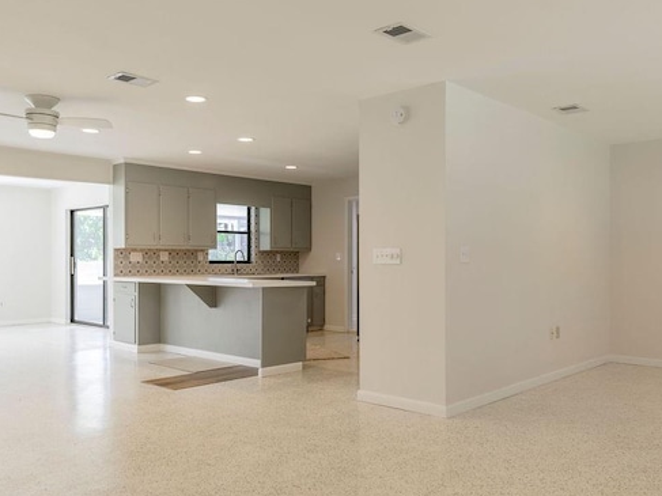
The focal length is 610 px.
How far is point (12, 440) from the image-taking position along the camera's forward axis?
3.61 metres

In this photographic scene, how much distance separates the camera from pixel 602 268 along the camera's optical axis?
249 inches

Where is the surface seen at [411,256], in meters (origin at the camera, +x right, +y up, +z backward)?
(0.58, -0.06, -4.40)

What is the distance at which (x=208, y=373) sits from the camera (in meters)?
5.77

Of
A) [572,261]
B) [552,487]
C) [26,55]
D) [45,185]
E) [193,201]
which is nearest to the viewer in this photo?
[552,487]

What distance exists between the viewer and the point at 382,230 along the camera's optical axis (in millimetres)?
4565

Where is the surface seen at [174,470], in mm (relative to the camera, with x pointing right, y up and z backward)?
(-807, -1151, -3113)

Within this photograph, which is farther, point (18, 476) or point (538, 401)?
point (538, 401)

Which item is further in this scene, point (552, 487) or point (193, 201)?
point (193, 201)

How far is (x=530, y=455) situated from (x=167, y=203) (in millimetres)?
5624

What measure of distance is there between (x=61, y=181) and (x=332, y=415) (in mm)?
4694

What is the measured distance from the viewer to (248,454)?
339 cm

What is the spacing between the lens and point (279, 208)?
9.20m

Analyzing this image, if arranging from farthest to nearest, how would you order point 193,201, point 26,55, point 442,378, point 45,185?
point 45,185 → point 193,201 → point 442,378 → point 26,55

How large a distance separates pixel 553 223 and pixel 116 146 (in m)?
4.52

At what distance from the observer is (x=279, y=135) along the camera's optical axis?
6.03 metres

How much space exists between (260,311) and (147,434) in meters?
2.17

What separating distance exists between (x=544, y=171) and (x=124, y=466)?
13.4 ft

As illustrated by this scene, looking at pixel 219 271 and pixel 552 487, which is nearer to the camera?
pixel 552 487

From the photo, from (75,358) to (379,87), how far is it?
4562 millimetres

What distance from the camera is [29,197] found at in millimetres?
10077

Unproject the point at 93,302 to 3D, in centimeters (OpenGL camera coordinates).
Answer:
(-380, -87, -961)

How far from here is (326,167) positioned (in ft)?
26.7
